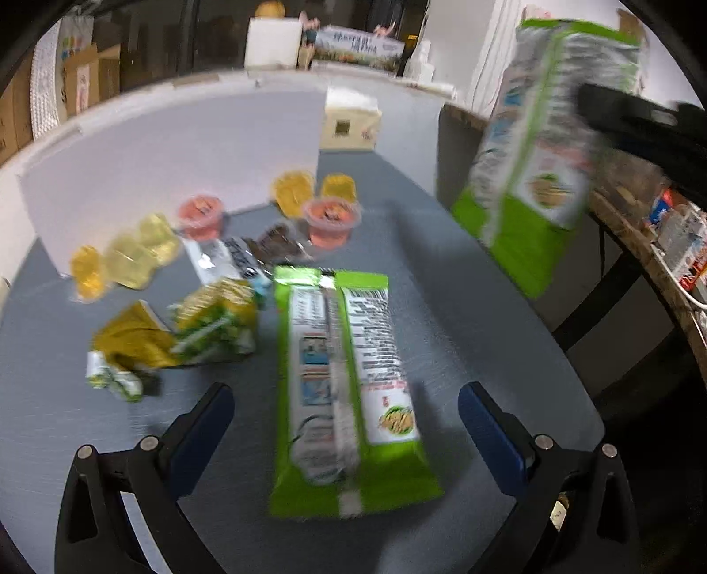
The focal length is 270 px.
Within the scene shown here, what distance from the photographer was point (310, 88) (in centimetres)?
17.4

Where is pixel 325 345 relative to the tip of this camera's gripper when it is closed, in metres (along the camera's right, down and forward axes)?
(-0.012, -0.014, 0.010)

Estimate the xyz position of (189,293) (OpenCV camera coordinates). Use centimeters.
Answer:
(-11.0, -0.8, 16.4)

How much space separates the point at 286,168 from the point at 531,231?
0.213 meters

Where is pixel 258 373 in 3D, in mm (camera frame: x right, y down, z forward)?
(-49, 37, 141)

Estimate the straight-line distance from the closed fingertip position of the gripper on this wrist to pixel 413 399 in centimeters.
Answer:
4.5

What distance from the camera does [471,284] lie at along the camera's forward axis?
0.728 ft

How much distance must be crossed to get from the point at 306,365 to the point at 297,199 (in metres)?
0.160

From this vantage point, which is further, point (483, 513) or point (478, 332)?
point (478, 332)

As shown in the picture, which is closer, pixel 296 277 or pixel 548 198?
pixel 548 198

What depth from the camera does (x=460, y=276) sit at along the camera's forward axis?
0.227 metres

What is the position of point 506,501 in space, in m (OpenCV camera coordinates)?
(0.093, 0.116, 0.109)

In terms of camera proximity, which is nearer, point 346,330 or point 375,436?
point 375,436

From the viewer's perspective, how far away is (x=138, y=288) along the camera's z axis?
156 millimetres

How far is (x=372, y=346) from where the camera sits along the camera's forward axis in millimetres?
144

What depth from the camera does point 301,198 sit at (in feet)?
0.750

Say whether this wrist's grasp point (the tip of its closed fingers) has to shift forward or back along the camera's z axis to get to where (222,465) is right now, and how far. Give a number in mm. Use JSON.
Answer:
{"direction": "back", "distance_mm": 26}

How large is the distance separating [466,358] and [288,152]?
0.226m

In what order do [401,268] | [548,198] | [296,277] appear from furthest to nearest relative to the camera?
[401,268], [296,277], [548,198]

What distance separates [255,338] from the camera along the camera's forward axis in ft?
0.459

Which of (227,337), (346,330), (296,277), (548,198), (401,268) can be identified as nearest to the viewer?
(548,198)

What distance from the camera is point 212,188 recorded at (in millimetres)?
198

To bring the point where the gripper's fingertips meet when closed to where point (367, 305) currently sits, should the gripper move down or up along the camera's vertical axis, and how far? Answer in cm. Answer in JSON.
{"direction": "up", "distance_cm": 3.5}

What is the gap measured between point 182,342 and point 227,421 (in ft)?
0.159

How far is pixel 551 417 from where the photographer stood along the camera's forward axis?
0.484ft

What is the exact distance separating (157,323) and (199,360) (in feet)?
0.134

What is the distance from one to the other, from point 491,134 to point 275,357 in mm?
172
